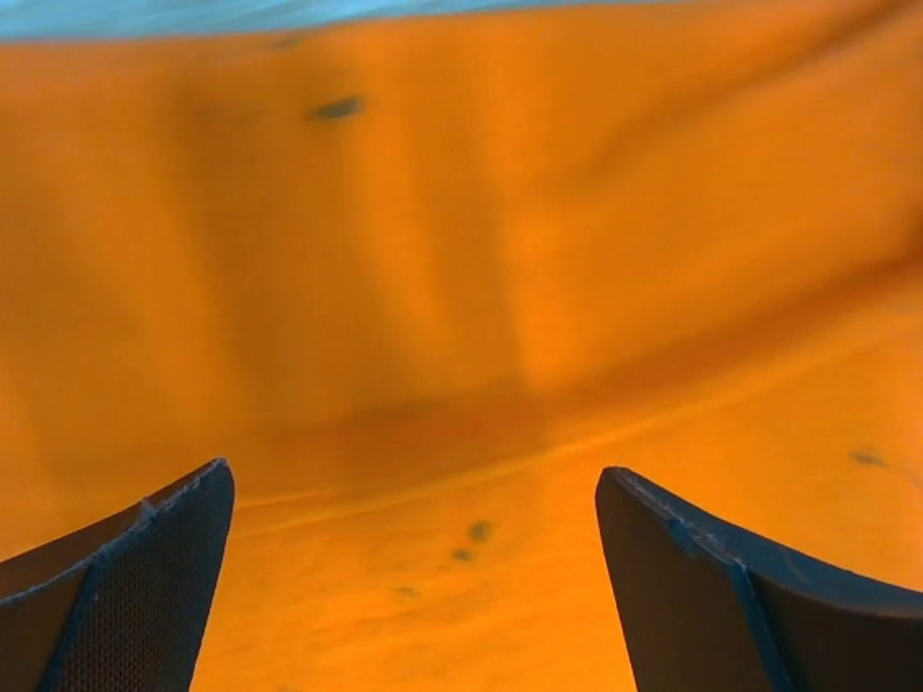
which way to nudge the arm for the orange fabric @ (646, 238), left or right
The orange fabric @ (646, 238)? right.

Let me know the depth of the orange fabric @ (646, 238).
Looks like 19.5 centimeters.

